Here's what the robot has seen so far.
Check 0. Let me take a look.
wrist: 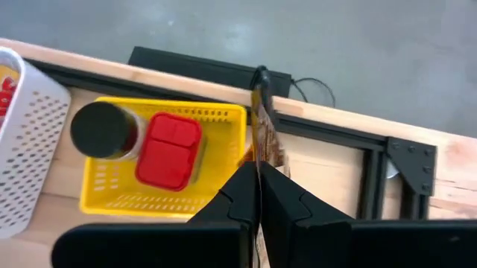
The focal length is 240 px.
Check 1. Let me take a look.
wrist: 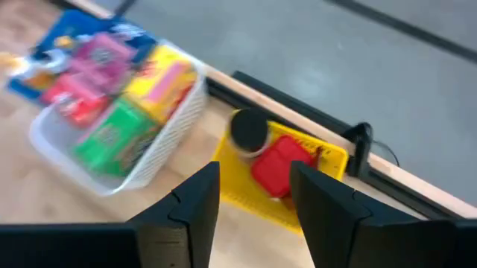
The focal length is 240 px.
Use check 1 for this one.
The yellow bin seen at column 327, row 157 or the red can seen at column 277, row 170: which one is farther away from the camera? the yellow bin
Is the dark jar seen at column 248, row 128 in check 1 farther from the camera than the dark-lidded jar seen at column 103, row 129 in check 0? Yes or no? yes
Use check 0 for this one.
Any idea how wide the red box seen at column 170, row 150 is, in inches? ~1.9 inches
